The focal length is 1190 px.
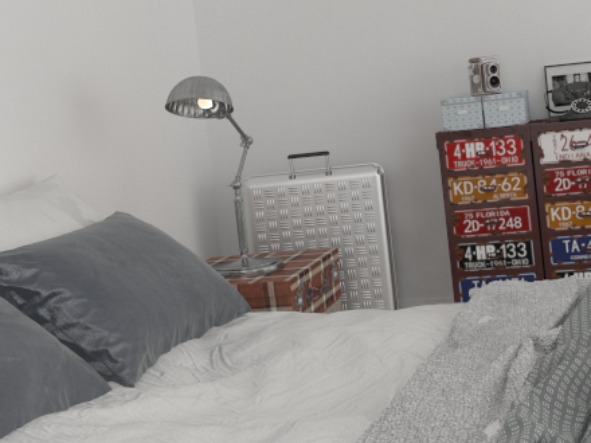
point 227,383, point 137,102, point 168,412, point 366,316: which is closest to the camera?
point 168,412

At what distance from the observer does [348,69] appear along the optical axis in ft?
16.7

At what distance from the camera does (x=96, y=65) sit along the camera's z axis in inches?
169

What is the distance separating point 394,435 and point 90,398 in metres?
0.76

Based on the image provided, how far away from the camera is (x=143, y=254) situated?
318cm

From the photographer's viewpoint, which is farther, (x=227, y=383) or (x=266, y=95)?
(x=266, y=95)

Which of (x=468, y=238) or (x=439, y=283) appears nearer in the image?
(x=468, y=238)

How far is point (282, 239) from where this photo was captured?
195 inches

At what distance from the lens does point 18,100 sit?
376cm

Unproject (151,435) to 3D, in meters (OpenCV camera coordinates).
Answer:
(-0.27, 0.41, 2.34)

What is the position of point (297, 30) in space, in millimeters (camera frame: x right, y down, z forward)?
(8, -832, 5144)

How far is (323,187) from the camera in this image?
4.91 metres

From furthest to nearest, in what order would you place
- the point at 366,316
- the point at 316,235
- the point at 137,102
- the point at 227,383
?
the point at 316,235 → the point at 137,102 → the point at 366,316 → the point at 227,383

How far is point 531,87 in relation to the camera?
490 centimetres

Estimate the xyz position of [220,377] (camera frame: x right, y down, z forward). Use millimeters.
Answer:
(-169, 357, 2802)

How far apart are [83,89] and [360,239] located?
1.35 m

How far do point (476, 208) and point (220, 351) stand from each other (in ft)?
6.45

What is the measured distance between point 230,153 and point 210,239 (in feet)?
1.28

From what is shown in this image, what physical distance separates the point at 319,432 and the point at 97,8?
98.9 inches

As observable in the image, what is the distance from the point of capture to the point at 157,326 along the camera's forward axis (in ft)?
9.65

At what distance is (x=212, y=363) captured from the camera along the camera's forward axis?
2986mm

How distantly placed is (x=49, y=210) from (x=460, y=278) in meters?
2.02

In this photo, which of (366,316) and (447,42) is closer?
(366,316)
